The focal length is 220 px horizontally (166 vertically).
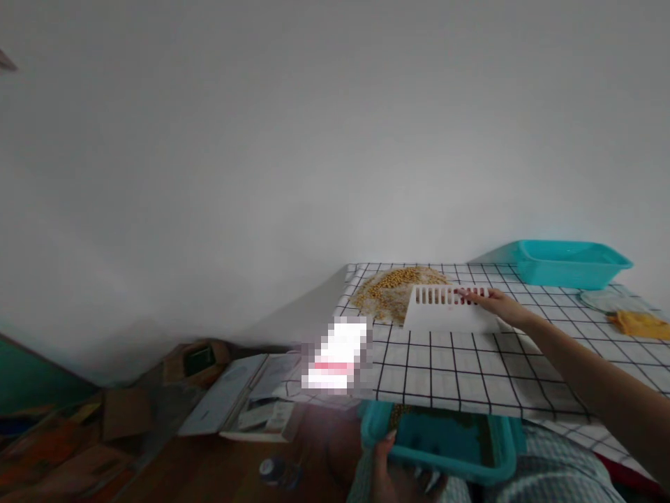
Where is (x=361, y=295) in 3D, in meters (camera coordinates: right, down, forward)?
(0.064, 0.139, 0.522)

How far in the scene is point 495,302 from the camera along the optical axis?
0.33 m

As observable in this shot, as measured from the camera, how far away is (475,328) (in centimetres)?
35.9

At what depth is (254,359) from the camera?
1.15 m

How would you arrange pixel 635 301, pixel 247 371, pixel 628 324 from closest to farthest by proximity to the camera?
pixel 628 324, pixel 635 301, pixel 247 371

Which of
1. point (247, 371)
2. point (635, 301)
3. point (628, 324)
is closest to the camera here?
point (628, 324)

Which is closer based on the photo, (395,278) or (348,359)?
(348,359)

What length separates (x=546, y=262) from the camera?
0.40 metres

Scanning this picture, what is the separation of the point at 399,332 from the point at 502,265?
16.07 inches

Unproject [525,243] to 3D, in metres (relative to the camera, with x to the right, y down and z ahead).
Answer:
(0.486, -0.027, 0.476)

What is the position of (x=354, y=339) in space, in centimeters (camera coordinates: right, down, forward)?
(3.7, 21.2, 39.9)

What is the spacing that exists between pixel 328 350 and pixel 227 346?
1.13m

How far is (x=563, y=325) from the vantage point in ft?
1.08

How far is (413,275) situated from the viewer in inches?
21.48

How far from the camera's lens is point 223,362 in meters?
1.20

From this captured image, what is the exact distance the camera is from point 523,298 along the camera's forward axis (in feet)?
1.35

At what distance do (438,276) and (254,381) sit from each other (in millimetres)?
1002

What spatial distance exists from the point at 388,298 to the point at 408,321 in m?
0.09

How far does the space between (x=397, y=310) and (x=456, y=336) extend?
13.0 cm

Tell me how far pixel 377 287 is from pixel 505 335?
290mm

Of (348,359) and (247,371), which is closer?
(348,359)

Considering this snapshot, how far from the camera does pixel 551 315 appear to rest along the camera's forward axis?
356 millimetres

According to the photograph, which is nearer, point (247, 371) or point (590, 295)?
point (590, 295)
